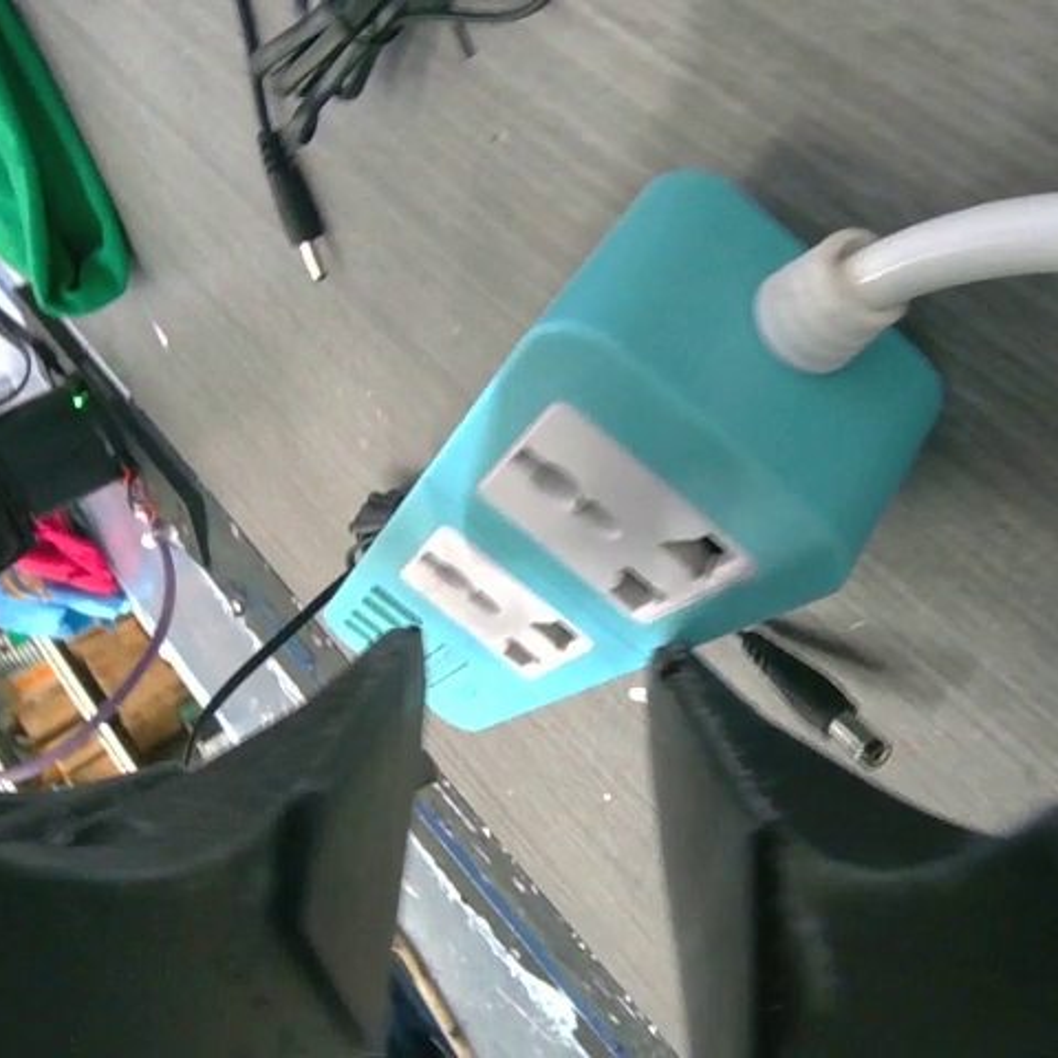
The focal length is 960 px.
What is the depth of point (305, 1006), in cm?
7.2
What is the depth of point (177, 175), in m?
0.290
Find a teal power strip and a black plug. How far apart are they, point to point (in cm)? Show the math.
Teal power strip: pixel (651, 494), depth ≈ 11.8 cm
Black plug: pixel (294, 203), depth ≈ 22.8 cm
Gap across the image ≈ 10.6 cm
Depth gap = 22.8 − 11.8 = 11.0 cm
Distance = √(gap across the image² + depth gap²) = √(10.6² + 11.0²) = 15.3 cm
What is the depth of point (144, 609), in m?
0.953
